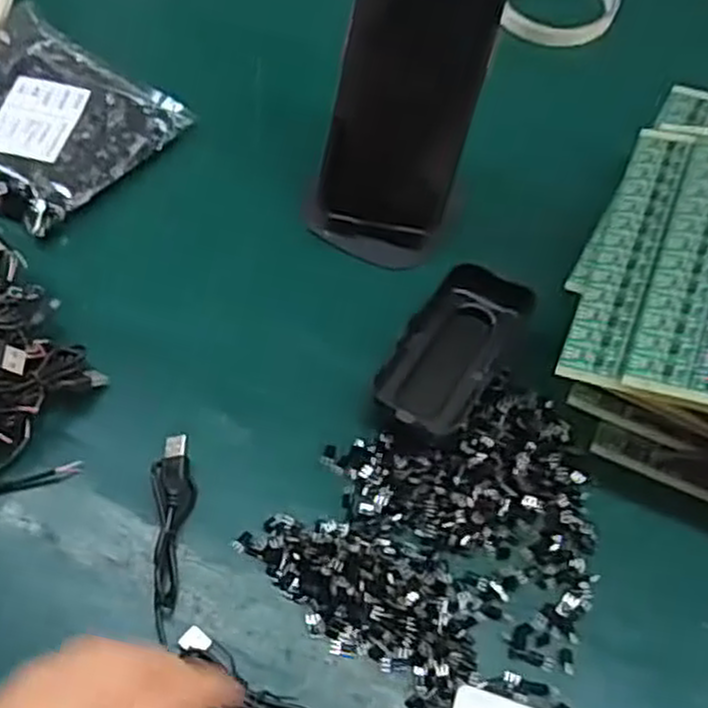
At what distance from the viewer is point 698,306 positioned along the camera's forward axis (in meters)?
0.413

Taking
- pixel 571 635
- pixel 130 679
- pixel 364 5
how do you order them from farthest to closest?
pixel 364 5 → pixel 571 635 → pixel 130 679

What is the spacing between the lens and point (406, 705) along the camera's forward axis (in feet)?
1.187

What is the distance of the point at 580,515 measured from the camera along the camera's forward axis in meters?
0.429

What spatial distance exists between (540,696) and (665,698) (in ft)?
0.189

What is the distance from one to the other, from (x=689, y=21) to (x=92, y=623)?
0.583 m

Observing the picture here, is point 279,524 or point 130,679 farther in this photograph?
point 279,524

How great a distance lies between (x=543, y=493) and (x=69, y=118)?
365 mm

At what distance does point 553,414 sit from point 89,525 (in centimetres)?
25.7

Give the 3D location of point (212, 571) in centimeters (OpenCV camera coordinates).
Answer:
(-7.1, 11.0, 38.1)

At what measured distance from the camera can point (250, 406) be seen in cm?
44.4

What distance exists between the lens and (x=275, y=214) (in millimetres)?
520

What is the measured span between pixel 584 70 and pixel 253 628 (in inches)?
18.10

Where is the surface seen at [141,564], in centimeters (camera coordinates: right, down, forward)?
(-10.6, 10.6, 37.5)

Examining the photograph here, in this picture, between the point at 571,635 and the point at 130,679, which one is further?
the point at 571,635

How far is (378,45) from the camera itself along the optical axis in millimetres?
477

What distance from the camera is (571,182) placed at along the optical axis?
0.597 meters

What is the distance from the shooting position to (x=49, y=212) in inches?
18.80

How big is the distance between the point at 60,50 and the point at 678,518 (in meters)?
0.486

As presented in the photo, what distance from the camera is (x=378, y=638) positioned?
0.375 m

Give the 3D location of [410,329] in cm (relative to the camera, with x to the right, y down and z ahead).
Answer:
(2.7, -1.0, 46.3)

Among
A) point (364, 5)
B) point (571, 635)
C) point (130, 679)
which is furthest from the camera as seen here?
point (364, 5)
